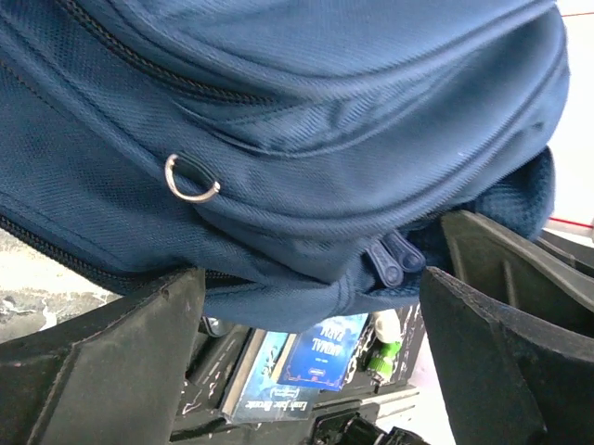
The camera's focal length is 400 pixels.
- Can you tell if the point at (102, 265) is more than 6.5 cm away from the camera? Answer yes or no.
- yes
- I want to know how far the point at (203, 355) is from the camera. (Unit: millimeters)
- 376 mm
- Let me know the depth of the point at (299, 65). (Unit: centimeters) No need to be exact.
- 10 cm
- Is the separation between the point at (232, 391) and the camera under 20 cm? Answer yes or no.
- no
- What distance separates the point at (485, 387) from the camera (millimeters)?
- 89 mm
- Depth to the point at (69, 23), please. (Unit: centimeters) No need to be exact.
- 10 cm
